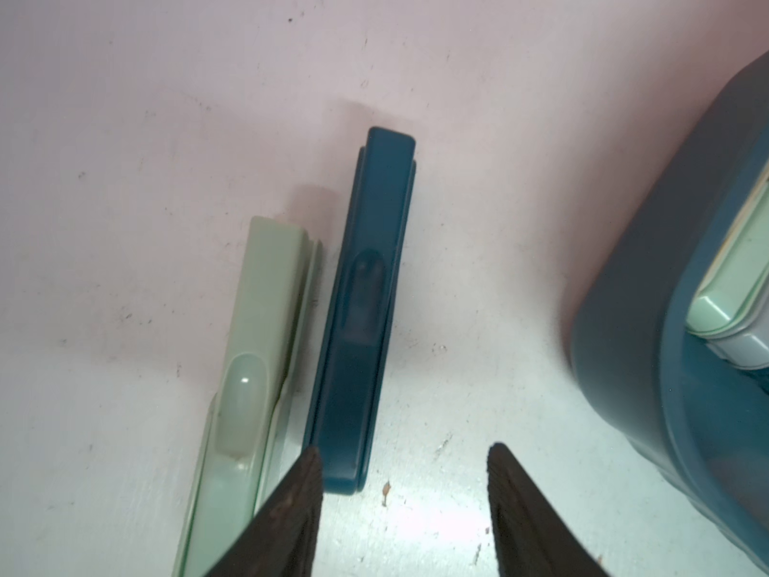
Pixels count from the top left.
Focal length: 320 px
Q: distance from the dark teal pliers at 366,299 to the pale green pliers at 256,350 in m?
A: 0.044 m.
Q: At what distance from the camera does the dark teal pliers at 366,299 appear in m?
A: 0.129 m.
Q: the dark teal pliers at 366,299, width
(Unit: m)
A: 0.026 m.
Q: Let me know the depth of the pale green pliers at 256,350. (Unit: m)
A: 0.118 m.
